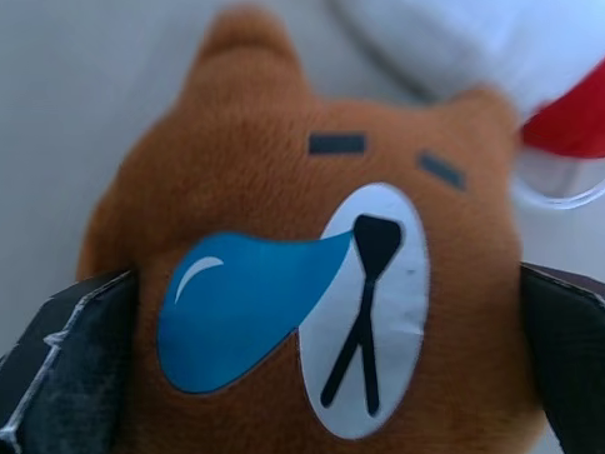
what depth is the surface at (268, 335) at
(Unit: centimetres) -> around 7.8 centimetres
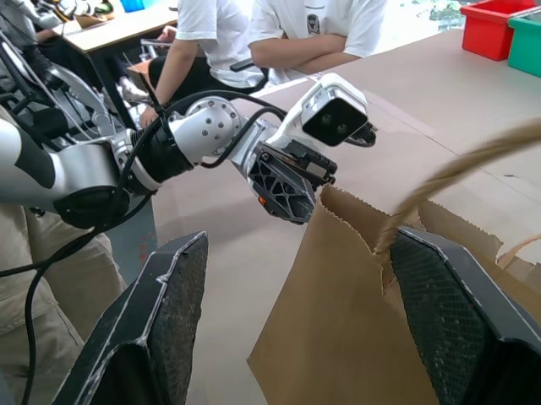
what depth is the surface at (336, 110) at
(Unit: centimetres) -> around 26.7 centimetres
